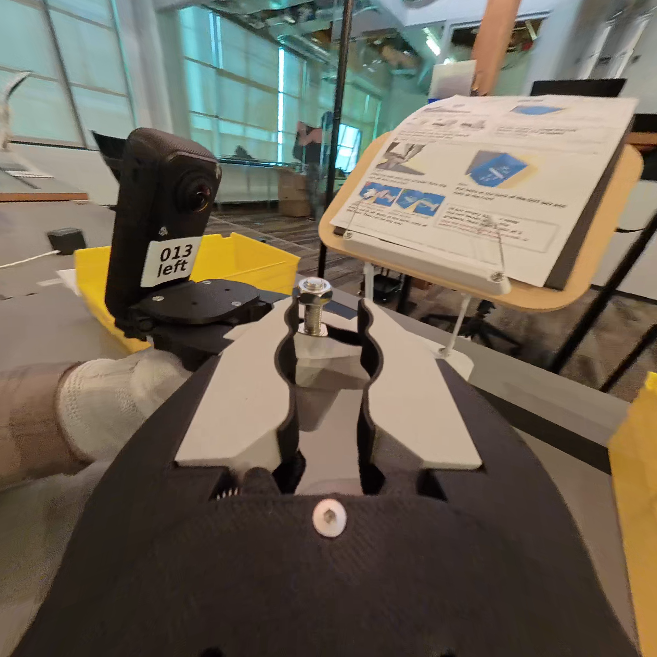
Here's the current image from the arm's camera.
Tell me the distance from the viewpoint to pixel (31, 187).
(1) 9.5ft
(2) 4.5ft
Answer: (2)
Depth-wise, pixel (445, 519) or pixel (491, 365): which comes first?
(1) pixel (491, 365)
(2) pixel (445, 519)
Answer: (2)
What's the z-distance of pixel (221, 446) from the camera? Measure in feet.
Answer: 0.2ft.
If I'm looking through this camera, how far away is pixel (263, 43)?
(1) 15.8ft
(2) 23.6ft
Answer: (1)
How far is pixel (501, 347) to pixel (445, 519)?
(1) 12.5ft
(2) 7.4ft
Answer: (2)
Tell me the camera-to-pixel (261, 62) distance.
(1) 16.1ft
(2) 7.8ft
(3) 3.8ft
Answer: (1)
